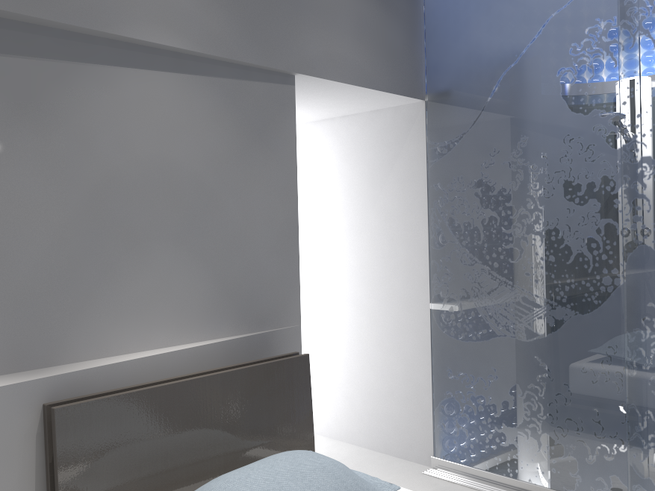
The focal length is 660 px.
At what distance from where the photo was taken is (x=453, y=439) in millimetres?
3511

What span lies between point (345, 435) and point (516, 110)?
7.17ft

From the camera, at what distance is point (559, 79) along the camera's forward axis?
119 inches

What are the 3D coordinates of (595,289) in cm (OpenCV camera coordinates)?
(119, 19, 295)

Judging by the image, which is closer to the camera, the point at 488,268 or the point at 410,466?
the point at 488,268

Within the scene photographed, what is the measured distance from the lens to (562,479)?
3.10 m

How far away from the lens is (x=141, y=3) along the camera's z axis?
2296 millimetres

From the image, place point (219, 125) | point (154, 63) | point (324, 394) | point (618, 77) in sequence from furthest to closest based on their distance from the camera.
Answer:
point (324, 394)
point (618, 77)
point (219, 125)
point (154, 63)

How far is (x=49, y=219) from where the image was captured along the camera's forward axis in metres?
2.13

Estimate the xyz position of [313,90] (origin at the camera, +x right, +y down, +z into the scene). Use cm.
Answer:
(-7, -76, 323)

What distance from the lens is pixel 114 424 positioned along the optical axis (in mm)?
2056

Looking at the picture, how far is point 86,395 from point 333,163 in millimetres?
2373

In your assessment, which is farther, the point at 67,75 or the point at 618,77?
the point at 618,77

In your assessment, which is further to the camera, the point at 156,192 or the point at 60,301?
the point at 156,192

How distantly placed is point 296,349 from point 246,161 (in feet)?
2.77

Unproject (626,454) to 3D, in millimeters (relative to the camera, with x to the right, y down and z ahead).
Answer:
(1289, 900, 2889)

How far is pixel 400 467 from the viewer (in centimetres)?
366

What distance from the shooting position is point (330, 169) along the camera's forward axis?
4.10 m

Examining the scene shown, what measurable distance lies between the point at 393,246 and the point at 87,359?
6.50 feet

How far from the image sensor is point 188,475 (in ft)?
7.33

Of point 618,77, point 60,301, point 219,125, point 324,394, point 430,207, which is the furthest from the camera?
point 324,394

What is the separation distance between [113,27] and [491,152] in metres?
1.89

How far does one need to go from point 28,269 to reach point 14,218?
0.17m
